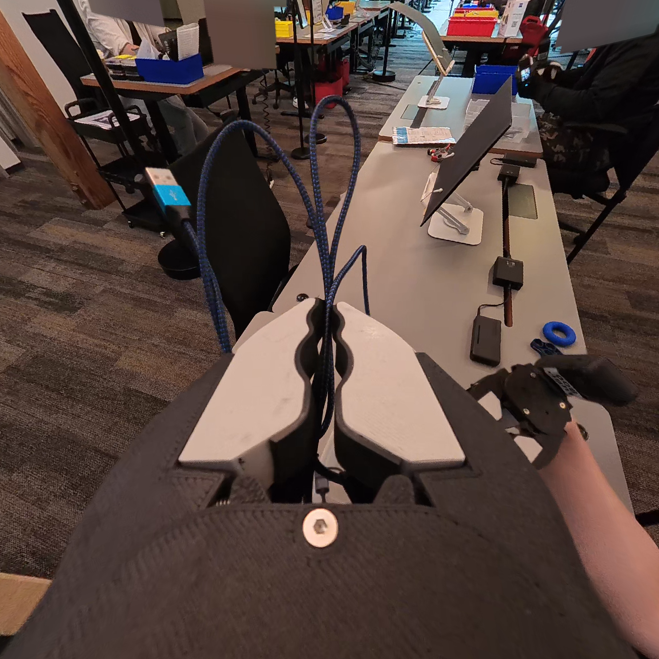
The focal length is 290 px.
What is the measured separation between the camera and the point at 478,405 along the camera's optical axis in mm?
78

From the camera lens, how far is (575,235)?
80.88 inches

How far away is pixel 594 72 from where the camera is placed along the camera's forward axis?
127.1 centimetres

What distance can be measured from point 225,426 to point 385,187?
4.183ft

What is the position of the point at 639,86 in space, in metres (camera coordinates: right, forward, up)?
(1.259, 1.168, 0.991)

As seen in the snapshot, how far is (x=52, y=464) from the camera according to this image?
3.910 ft

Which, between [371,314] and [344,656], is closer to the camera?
[344,656]

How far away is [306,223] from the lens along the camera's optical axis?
220.2 centimetres

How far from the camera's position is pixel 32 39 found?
247.0 cm

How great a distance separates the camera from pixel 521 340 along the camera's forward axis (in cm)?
70.7

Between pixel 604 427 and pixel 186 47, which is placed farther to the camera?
pixel 186 47

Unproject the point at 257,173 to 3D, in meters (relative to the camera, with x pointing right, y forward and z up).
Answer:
(-0.231, 0.926, 0.505)

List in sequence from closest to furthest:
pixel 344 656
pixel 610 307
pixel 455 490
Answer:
pixel 344 656 < pixel 455 490 < pixel 610 307

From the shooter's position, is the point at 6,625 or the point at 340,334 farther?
the point at 6,625

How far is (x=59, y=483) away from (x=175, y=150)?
6.596ft

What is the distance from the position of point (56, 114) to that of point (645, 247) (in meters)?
4.038

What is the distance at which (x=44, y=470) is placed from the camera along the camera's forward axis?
1181 millimetres

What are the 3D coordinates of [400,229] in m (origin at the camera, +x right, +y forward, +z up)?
(0.239, 0.989, 0.345)

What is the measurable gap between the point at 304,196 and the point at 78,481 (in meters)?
1.545

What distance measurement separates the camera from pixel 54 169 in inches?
110.37

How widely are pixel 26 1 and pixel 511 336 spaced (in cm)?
449.8

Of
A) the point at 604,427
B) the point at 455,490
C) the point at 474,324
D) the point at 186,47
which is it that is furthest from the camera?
the point at 186,47

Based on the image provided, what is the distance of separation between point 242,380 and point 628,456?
1701 millimetres
